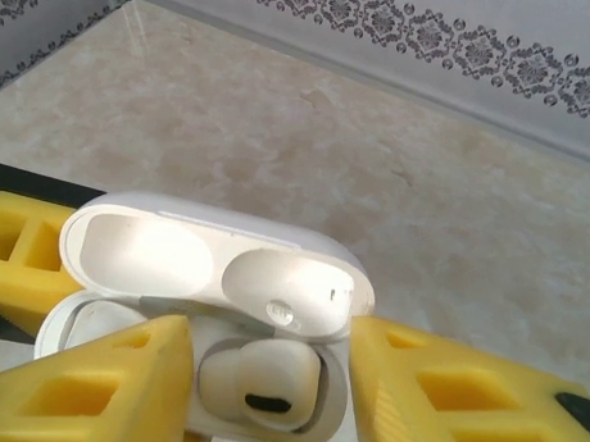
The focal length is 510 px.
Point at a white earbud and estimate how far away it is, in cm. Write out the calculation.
Location: (263, 382)
Edge pixels: (198, 373), (317, 389)
Size in the image = √((317 - 198)² + (389 - 373)²) = 120 px
Real size ≈ 2.1 cm
Depth = focal length · real size / size in the image = 510 · 2.1 / 120 = 8.9 cm
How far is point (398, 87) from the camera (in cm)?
65.1
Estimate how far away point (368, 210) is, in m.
0.522
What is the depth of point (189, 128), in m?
0.609
